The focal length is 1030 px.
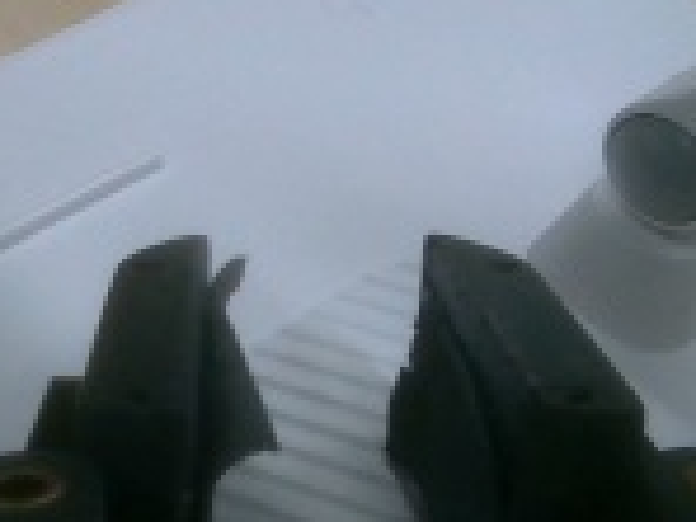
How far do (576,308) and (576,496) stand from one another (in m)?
0.06

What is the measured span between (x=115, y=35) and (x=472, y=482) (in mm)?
115

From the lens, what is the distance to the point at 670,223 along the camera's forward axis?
0.388 feet

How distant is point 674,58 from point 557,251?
0.215 ft

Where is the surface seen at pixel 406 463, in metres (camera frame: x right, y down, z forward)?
(0.005, 0.018, 0.093)

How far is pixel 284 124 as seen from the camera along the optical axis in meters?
0.15

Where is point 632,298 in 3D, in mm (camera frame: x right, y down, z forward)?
(33, 4, 126)

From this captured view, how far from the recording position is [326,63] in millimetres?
165

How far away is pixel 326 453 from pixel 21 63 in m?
0.10

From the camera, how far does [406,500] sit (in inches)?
3.70

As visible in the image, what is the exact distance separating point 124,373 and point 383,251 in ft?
0.22

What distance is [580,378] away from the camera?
0.08 m

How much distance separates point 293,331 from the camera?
4.09 inches

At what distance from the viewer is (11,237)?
137 mm

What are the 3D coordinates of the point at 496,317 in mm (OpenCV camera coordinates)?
(12, 5, 84)

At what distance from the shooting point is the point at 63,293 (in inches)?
5.14

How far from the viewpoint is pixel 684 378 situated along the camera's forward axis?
0.407 feet
